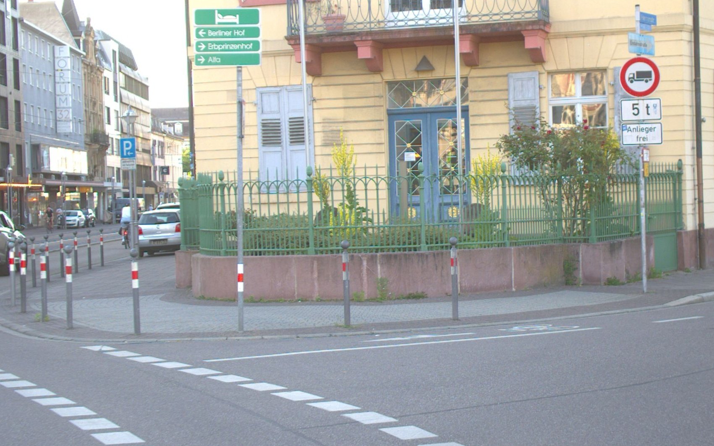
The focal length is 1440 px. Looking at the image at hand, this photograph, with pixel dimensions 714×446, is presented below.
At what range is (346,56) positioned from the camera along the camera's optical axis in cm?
2717

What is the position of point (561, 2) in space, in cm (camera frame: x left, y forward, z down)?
(-368, 2586, -394)

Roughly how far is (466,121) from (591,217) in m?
6.44

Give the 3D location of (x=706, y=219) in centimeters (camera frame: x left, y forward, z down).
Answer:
(-620, 2551, -6)

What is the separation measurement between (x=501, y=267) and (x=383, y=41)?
22.9 ft

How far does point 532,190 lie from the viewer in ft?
86.0

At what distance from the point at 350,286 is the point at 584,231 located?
16.0ft

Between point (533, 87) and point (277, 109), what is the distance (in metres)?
4.96

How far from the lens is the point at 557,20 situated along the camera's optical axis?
25.2 meters

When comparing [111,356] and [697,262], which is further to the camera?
[697,262]

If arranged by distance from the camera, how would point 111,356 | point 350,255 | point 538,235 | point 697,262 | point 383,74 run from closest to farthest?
point 111,356 < point 350,255 < point 538,235 < point 697,262 < point 383,74

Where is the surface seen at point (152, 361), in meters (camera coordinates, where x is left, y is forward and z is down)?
(1.93, 13.54, 1.30)

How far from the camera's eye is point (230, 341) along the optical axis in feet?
50.2

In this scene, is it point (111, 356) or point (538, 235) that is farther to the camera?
point (538, 235)

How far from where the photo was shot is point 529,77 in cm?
2611

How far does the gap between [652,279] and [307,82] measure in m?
8.04

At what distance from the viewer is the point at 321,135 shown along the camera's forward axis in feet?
79.4

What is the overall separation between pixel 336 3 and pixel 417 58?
190cm

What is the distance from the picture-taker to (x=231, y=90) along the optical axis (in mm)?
27934

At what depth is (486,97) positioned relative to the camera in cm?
2640

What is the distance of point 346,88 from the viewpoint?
2722 cm

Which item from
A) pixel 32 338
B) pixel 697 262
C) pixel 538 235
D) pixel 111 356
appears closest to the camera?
pixel 111 356

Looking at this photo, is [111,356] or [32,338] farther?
[32,338]
